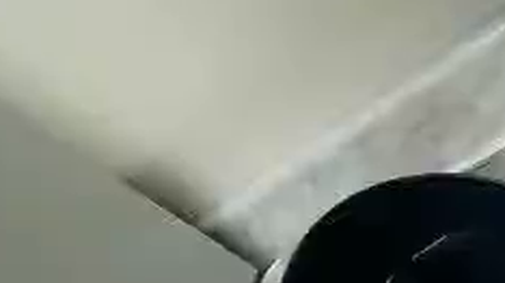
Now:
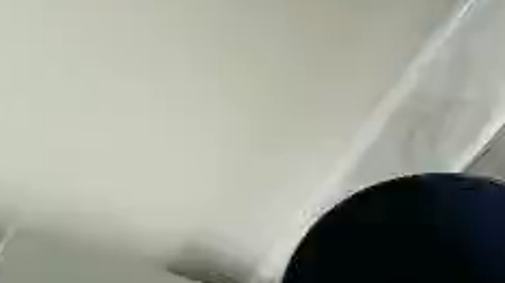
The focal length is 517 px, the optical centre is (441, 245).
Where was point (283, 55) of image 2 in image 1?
[319, 6]
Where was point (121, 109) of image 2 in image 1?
[131, 3]
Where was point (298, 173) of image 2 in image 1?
[293, 127]
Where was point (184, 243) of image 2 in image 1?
[150, 161]
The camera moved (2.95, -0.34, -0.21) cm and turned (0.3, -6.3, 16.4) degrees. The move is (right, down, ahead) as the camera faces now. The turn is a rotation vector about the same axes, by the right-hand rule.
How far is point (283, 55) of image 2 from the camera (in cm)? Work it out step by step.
Match in image 1: (319, 6)
Lens distortion: small
With the camera's turn undone = (319, 6) rotated by (-0.3, 6.3, -16.4) degrees = (317, 50)
Disparity in x = 317 − 283 = 34 px
Pixels from centre = 317 − 441 = -124 px
Depth = (focal length × move right − pixels from centre × move ahead) ÷ disparity = (517 × 2.95 − (-124) × (-0.21)) ÷ 34 = (1525.15 − 26.04) ÷ 34 = 1499.11 ÷ 34 = 44.1 cm
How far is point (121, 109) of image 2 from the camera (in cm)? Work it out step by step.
Match in image 1: (131, 3)
Lens distortion: small
With the camera's turn undone = (131, 3) rotated by (-0.3, 6.3, -16.4) degrees = (153, 104)
Disparity in x = 153 − 121 = 32 px
Pixels from centre = 153 − 441 = -288 px
Depth = (focal length × move right − pixels from centre × move ahead) ÷ disparity = (517 × 2.95 − (-288) × (-0.21)) ÷ 32 = (1525.15 − 60.48) ÷ 32 = 1464.67 ÷ 32 = 45.8 cm
